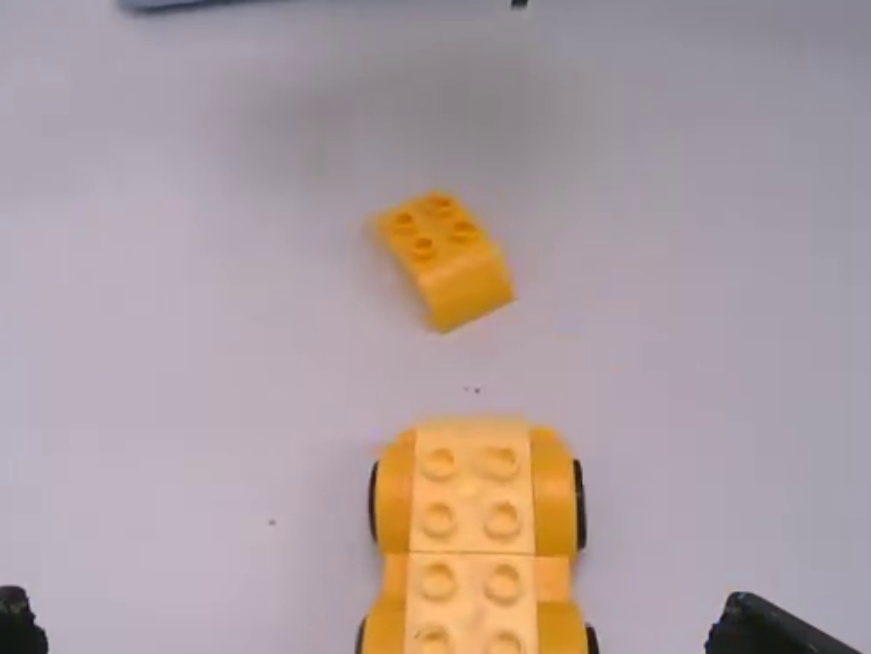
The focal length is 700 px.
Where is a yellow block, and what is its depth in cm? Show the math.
Pixel: (458, 273)
Edge pixels: (409, 279), (484, 234)
Apparent size = sqrt((484 - 409)^2 + (279 - 234)^2) = 87 px
Physical size: about 3.3 cm
Distance from the camera = focal length * physical size / apparent size = 700 * 3.3 / 87 = 26.6 cm
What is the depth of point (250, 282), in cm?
29.6
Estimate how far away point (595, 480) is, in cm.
22.0
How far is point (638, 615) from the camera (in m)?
0.196
